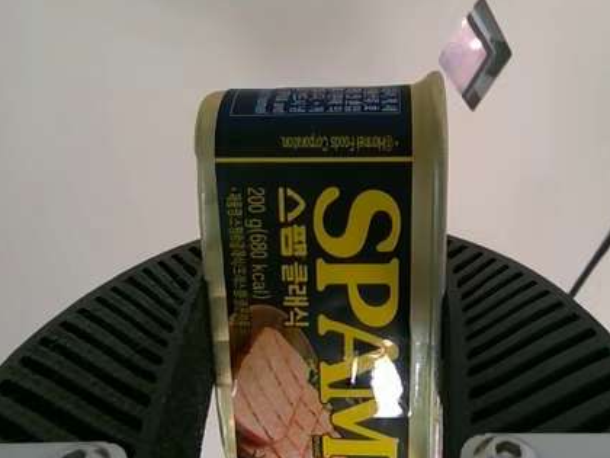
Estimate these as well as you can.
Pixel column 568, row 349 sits 8.7 cm from the camera.
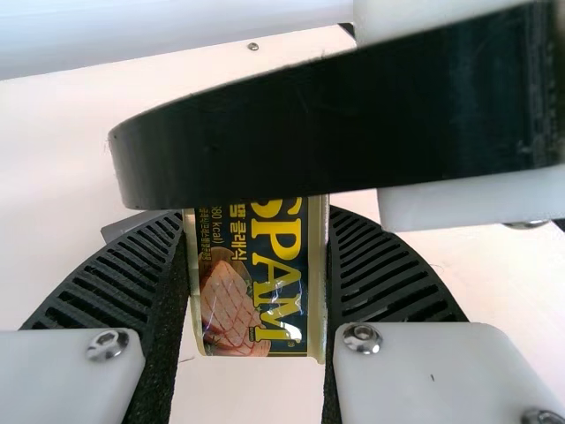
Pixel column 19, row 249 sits 24.7 cm from the camera.
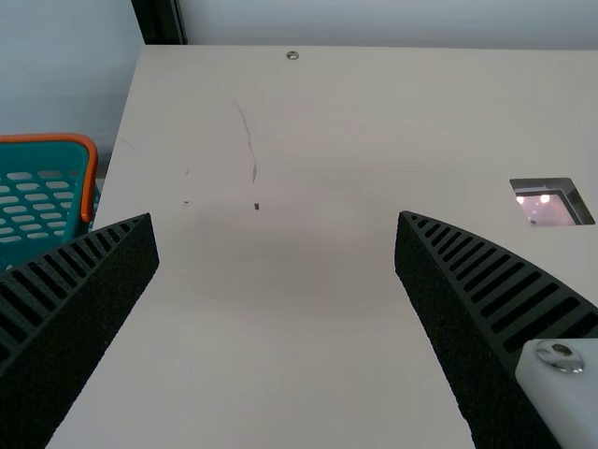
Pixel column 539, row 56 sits 43.8 cm from the camera.
